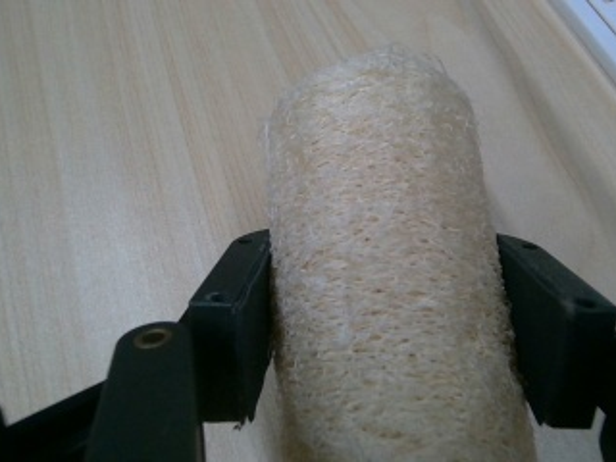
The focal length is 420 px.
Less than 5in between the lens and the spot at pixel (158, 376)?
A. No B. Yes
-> B
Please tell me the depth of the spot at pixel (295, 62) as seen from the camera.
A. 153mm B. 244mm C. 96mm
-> A
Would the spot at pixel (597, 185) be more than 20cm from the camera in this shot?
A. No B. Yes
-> A
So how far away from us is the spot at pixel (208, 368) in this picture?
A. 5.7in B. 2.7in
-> B
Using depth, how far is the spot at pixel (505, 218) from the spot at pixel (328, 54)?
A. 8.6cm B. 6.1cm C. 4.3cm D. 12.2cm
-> A
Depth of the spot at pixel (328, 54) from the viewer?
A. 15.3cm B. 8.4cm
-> A
